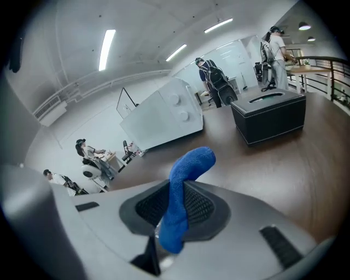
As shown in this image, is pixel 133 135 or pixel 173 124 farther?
pixel 133 135

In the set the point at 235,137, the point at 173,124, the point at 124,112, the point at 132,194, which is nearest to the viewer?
the point at 132,194

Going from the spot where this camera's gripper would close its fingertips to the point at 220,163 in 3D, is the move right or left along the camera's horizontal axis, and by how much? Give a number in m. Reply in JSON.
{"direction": "right", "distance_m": 0.125}

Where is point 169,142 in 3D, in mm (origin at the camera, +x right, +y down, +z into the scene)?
(-46, 13, 494)

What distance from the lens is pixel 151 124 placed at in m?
0.409

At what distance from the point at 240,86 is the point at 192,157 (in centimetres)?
481.7

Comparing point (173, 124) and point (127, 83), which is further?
point (127, 83)

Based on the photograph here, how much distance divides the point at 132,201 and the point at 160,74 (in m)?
5.892

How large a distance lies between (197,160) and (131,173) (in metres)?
0.458

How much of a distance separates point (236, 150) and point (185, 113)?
0.225 metres

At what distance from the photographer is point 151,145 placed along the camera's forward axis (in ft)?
1.670

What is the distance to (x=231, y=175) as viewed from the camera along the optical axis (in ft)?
0.521

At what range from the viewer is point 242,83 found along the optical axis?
110.13 inches

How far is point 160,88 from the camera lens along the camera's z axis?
29.7 centimetres

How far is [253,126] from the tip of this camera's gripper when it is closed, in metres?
0.205

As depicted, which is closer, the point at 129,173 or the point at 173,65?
the point at 129,173

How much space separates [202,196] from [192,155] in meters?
0.054

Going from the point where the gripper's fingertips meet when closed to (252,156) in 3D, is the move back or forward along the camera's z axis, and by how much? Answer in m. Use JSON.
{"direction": "forward", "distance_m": 0.052}

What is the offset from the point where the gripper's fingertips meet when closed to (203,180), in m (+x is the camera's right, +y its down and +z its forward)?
(0.074, 0.049, 0.084)

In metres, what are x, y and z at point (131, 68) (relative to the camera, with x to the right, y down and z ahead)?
(-2.021, -3.138, 2.683)

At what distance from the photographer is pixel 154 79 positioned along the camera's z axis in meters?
3.983

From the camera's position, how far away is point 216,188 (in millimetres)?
76

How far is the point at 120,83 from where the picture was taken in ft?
8.780

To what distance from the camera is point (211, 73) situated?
1.198 metres

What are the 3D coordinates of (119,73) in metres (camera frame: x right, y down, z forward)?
(-2.276, -2.655, 2.381)

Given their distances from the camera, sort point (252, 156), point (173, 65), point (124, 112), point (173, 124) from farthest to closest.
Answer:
point (173, 65) → point (124, 112) → point (173, 124) → point (252, 156)

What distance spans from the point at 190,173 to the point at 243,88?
4845 millimetres
